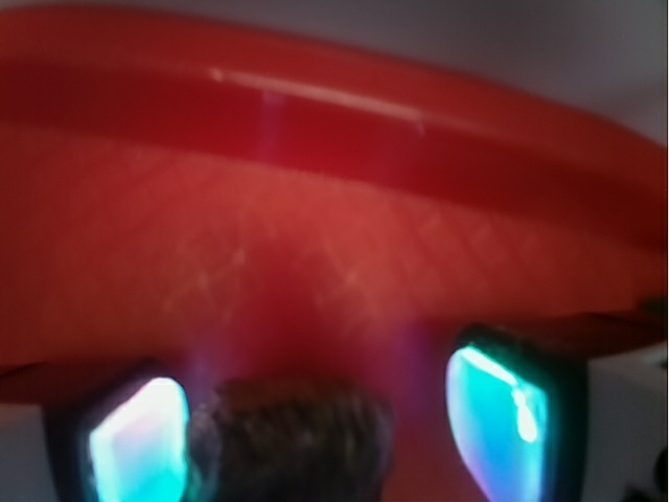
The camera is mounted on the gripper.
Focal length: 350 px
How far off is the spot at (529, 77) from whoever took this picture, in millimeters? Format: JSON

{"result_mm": 88}

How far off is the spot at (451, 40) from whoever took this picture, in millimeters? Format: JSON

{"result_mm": 85}

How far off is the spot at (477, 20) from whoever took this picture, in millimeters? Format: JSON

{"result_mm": 87}

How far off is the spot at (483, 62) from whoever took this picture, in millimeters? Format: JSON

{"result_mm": 86}

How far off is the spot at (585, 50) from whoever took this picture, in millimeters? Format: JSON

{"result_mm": 93}

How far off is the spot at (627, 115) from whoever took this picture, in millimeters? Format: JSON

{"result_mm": 93}

